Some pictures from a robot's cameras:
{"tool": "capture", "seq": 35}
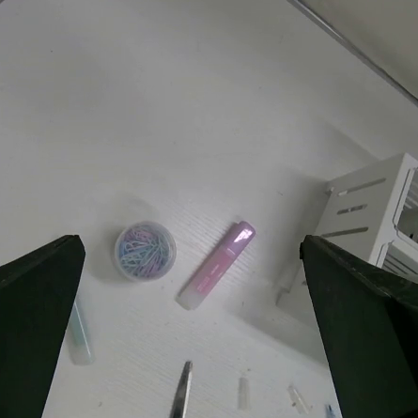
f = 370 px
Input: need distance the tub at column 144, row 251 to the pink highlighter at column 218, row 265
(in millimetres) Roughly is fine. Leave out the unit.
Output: 96
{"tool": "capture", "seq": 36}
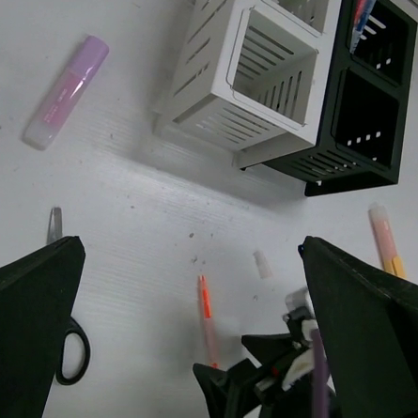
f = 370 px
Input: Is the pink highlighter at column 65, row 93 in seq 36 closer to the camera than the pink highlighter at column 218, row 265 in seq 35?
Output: yep
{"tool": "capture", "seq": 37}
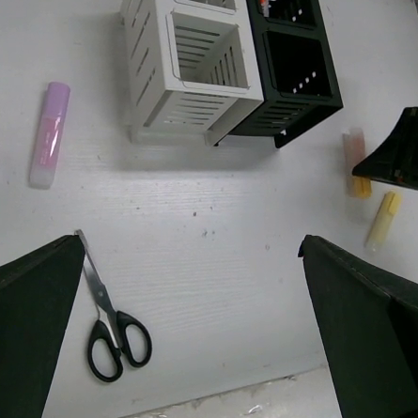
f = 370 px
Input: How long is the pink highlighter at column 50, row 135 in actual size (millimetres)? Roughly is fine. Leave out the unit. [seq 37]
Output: 119
